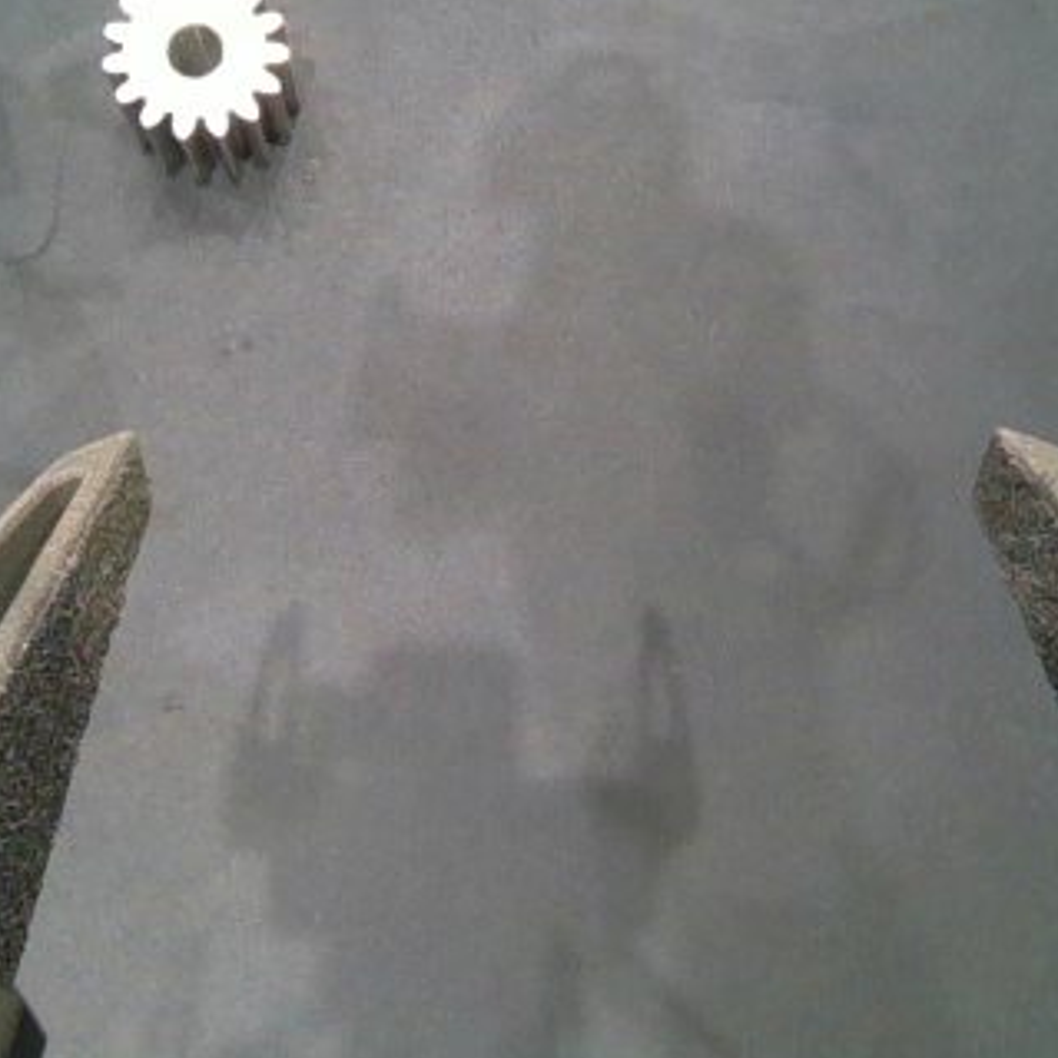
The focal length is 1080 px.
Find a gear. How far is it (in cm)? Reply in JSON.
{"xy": [200, 64], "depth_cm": 30.3}
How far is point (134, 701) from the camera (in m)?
0.30
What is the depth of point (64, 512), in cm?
10.7
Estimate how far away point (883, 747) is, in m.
0.31
